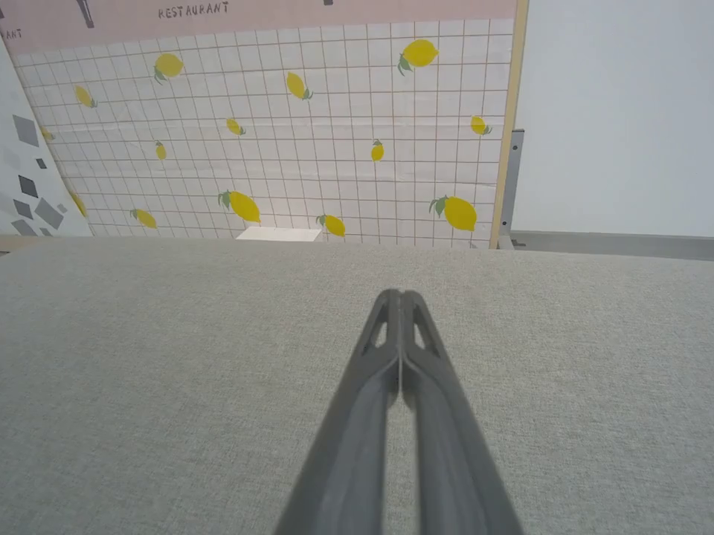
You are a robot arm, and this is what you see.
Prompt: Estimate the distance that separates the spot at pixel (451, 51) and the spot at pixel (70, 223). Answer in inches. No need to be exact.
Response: 51

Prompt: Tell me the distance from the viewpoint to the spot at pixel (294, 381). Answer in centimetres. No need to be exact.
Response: 27

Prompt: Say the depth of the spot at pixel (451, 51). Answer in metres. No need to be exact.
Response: 0.75

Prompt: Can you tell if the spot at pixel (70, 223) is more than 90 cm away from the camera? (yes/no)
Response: Yes.

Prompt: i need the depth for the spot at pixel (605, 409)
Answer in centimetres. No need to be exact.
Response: 22

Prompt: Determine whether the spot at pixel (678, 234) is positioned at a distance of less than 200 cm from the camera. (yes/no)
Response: Yes.

